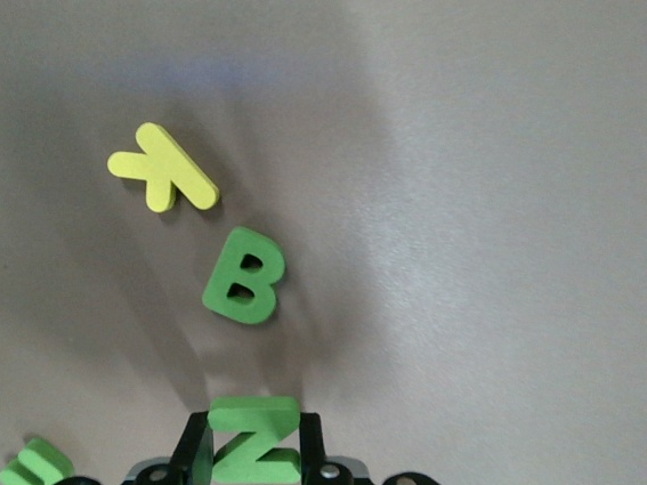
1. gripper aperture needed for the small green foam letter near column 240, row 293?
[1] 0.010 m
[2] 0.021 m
2
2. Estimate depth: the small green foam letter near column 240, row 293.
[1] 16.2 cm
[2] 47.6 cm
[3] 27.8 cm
1
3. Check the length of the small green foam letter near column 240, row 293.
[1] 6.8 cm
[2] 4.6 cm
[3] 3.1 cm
3
